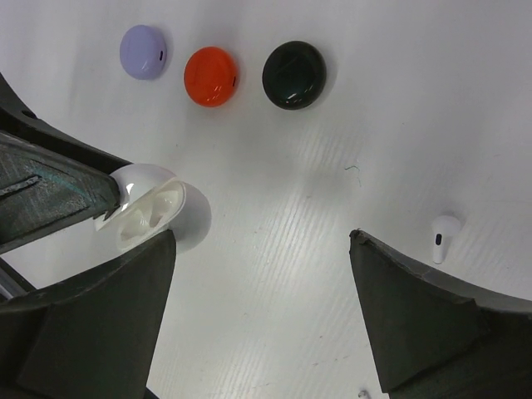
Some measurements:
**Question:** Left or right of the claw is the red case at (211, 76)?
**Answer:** left

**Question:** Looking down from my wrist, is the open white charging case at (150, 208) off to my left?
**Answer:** yes

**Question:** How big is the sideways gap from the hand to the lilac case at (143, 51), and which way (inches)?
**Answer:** left by 4.3 inches

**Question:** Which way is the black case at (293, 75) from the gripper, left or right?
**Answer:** right

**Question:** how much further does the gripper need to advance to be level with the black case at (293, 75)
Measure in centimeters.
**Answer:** 13.6 centimeters

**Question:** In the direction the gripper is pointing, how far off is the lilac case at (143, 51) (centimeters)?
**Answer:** 21.1 centimeters

